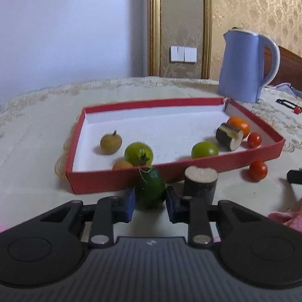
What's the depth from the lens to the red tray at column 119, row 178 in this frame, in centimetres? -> 16.9
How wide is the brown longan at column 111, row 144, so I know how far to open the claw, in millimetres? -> 31
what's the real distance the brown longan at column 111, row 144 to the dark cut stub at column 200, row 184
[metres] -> 0.128
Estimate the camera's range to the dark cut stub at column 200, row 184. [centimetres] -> 15.2
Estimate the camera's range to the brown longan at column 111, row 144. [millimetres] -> 226
